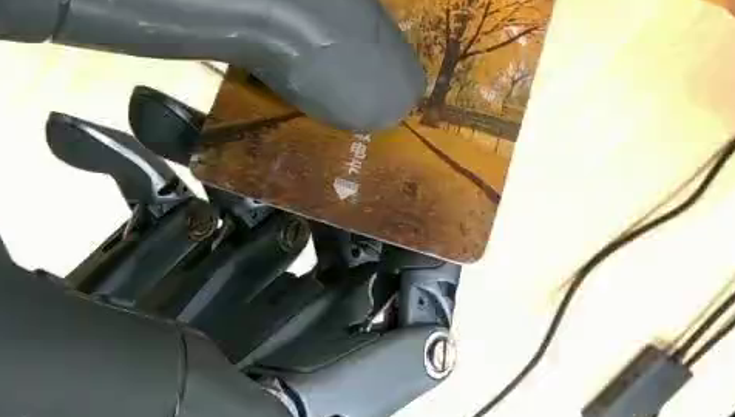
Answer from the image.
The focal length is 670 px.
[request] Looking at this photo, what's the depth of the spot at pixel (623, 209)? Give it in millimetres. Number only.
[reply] 339
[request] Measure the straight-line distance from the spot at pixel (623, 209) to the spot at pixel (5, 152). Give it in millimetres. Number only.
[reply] 276
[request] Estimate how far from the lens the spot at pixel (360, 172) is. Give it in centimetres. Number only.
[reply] 12.1
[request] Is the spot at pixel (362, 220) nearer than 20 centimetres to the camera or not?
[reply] yes
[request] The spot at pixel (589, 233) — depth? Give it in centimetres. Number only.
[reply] 34.0
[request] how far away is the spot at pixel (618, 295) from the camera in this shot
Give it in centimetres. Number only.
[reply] 38.3
